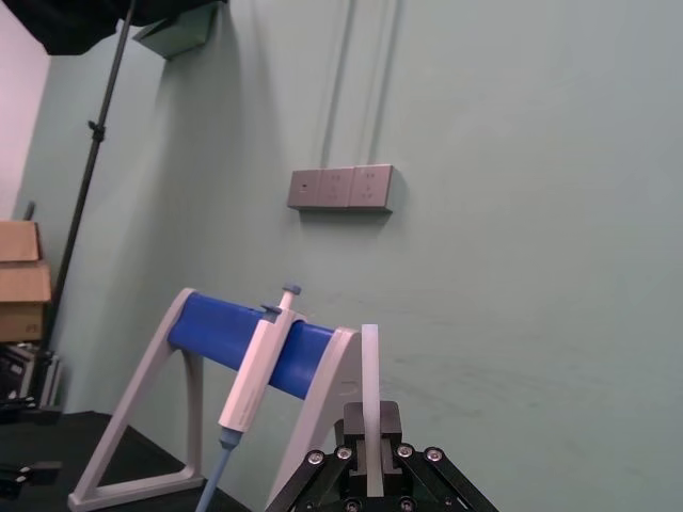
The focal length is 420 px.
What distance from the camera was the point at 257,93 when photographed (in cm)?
113.7

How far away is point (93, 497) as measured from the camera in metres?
0.484

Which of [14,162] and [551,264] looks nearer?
[551,264]

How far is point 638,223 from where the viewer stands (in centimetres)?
58.8

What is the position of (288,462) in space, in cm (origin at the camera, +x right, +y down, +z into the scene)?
(-4.7, 16.4, 34.3)

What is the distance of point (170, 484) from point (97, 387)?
100.8 cm

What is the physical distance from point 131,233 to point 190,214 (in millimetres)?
325

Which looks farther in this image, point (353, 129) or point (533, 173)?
point (353, 129)

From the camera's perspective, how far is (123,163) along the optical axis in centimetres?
153.4

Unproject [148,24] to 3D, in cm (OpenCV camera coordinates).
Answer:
(-57.6, -69.9, 121.6)

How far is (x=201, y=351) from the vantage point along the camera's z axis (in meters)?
0.485

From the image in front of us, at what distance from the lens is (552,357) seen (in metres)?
0.619

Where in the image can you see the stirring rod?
(370,384)

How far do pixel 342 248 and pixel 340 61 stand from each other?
1.471 feet

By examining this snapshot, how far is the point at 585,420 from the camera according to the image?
0.580 meters

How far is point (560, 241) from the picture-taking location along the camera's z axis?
642mm

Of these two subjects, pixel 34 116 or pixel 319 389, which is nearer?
pixel 319 389

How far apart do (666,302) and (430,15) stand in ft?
2.242
